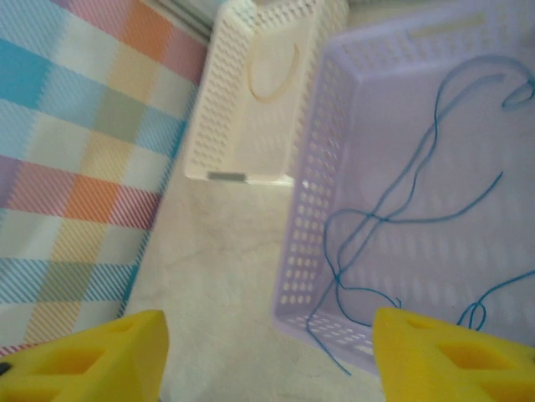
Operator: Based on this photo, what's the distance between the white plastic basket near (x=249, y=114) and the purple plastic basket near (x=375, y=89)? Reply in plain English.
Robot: It comes to 22.4 centimeters.
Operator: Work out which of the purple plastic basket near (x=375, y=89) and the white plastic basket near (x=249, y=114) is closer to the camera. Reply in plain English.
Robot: That would be the purple plastic basket.
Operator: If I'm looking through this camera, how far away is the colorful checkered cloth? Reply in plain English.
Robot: Depth: 60.7 centimeters.
